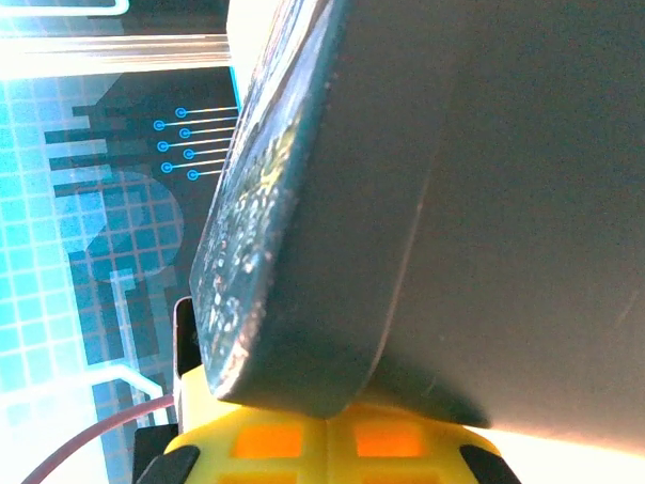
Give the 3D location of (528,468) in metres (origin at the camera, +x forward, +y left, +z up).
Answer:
(0.177, -0.088, -0.097)

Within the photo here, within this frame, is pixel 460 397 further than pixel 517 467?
No

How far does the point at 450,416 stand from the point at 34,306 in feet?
2.330

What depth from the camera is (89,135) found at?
66.6cm

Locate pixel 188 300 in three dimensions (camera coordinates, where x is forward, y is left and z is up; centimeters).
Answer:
(19.9, 6.4, -2.8)

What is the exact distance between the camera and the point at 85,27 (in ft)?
2.063

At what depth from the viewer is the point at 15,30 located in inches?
23.84

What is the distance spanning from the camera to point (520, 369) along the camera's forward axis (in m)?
0.062

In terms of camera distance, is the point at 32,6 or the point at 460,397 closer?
the point at 460,397

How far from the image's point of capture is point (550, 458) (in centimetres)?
16.4

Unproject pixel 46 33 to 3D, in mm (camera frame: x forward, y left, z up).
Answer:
(623, 415, 313)

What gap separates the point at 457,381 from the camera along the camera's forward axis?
0.062 meters

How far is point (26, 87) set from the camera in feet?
2.124

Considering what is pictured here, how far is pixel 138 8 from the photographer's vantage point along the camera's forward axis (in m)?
0.613

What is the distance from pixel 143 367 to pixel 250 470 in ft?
2.185

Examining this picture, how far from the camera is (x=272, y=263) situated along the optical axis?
0.166ft

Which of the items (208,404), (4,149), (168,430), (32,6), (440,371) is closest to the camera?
(440,371)

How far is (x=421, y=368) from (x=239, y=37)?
0.615 m

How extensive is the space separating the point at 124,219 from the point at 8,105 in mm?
244

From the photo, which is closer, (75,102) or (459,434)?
(459,434)

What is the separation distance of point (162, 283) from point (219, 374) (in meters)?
0.659

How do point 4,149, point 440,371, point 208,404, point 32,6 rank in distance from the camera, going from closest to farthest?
point 440,371 < point 208,404 < point 32,6 < point 4,149

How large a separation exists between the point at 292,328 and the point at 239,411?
0.106 ft
